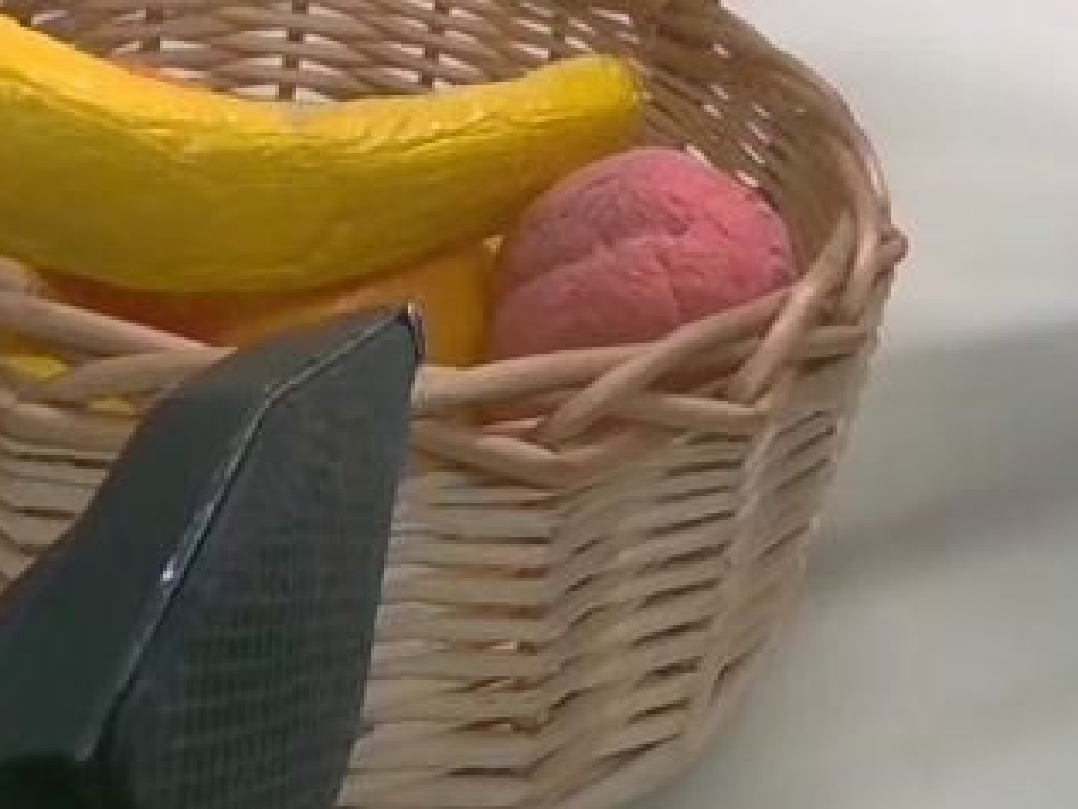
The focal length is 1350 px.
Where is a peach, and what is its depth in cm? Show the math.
Location: (641, 253)
Edges: (490, 295), (768, 202)
Apparent size = sqrt((768 - 490)**2 + (295 - 202)**2) = 293 px
Physical size ~ 5.2 cm
Distance from the camera = focal length * physical size / apparent size = 1350 * 5.2 / 293 = 24.0 cm
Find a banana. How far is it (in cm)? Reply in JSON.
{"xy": [219, 158], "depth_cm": 21.4}
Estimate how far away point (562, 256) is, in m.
0.23
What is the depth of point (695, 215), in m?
0.23
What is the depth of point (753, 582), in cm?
22.0
